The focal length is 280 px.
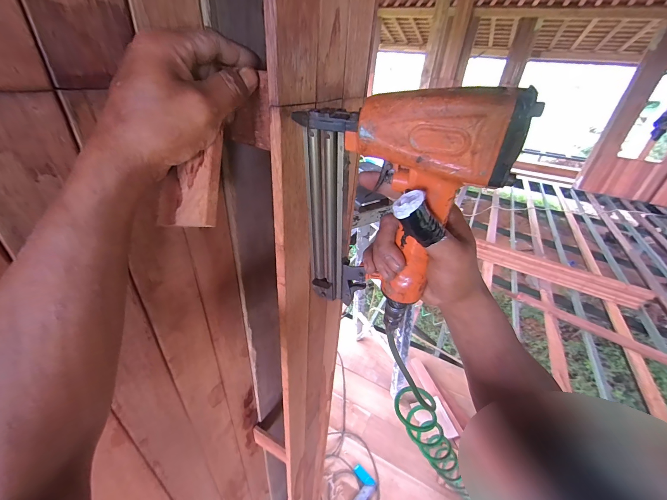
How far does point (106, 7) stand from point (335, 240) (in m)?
0.255

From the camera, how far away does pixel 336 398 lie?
5.111 ft

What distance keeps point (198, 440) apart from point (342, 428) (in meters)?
1.159

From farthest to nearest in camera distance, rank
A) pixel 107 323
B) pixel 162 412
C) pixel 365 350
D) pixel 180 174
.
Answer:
pixel 365 350
pixel 162 412
pixel 180 174
pixel 107 323

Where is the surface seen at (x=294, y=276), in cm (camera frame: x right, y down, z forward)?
(-4.9, 3.3, 35.4)

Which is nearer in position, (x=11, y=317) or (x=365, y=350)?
(x=11, y=317)

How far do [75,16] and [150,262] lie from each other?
20.8 centimetres

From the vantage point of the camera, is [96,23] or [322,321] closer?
[96,23]

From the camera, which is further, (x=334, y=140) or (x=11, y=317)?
(x=334, y=140)

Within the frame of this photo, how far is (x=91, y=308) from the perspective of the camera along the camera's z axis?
0.186 meters

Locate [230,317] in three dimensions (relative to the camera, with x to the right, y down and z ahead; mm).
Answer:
(-166, 108, 454)

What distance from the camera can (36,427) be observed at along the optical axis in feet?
0.536

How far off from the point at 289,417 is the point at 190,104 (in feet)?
1.676

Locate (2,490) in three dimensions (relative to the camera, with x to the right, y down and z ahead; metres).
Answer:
(-0.177, 0.128, 0.150)

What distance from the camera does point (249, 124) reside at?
27.0cm

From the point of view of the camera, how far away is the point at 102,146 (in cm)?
18.1

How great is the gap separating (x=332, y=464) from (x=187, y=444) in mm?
1086

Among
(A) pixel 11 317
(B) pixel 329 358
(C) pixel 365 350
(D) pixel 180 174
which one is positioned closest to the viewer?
(A) pixel 11 317

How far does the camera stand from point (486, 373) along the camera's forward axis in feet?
1.000

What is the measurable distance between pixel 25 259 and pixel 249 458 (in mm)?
696

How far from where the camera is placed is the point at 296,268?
0.351m

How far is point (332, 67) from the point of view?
295 millimetres

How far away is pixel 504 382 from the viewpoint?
30.0 centimetres
